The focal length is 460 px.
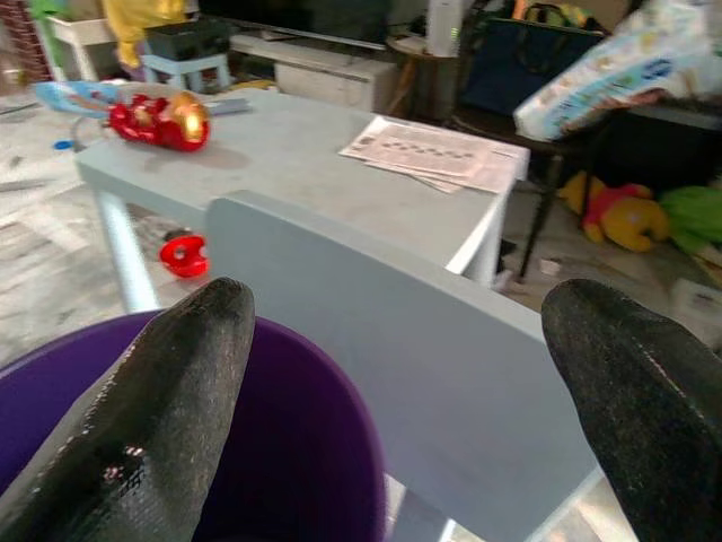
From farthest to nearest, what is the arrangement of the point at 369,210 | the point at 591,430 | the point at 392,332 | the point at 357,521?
the point at 369,210 > the point at 392,332 > the point at 357,521 > the point at 591,430

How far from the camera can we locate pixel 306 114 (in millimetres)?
1006

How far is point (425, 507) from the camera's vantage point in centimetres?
38.0

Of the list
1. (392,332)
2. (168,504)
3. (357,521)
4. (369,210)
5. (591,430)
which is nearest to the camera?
(168,504)

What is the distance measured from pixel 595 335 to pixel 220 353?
0.066m

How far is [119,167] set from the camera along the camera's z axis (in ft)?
2.620

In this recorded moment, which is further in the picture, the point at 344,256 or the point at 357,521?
the point at 344,256

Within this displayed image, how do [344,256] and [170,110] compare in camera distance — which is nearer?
[344,256]

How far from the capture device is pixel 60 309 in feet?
3.768

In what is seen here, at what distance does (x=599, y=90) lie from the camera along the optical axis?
37.72 inches

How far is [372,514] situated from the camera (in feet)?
0.751

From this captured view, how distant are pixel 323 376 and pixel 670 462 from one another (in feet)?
0.831

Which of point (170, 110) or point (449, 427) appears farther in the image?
point (170, 110)

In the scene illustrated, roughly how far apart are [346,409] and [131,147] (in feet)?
2.541

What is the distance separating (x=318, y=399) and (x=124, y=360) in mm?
259

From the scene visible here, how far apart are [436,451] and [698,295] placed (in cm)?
114.1

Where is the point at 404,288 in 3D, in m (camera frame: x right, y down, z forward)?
(0.029, 0.015, 0.313)

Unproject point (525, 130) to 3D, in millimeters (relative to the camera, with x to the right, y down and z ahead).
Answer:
(391, -326, 1094)

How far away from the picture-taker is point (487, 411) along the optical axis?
1.014 ft

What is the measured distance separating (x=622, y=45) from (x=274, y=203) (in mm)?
910

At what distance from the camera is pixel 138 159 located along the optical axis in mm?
819

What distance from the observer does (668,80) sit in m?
0.901

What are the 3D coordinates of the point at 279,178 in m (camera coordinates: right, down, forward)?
(-0.140, -0.150, 0.783)
